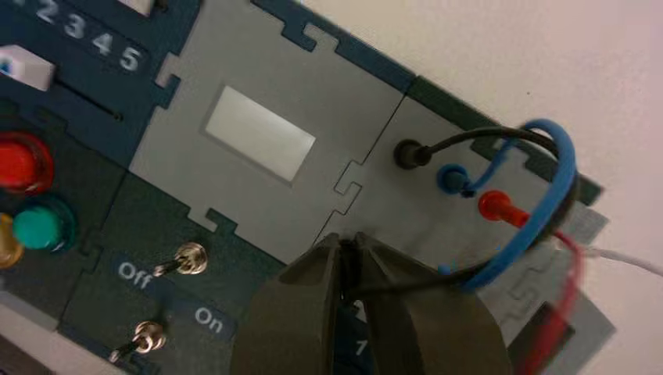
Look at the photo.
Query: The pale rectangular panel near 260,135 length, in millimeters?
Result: It's 49 millimeters long.
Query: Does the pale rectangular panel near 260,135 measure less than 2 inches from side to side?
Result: yes
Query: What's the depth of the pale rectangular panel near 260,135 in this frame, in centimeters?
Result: The camera is 15.8 centimeters from the pale rectangular panel near 260,135.
